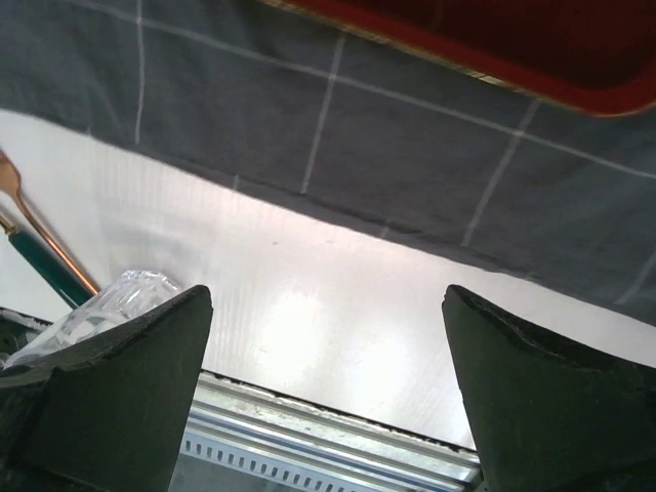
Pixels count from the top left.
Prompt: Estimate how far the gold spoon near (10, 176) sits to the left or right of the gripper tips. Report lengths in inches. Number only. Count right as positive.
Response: -8.2

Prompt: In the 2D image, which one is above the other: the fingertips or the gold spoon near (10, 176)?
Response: the gold spoon near (10, 176)

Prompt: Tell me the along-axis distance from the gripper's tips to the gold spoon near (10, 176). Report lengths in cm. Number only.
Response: 12.0

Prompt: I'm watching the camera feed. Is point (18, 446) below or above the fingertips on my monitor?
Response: below

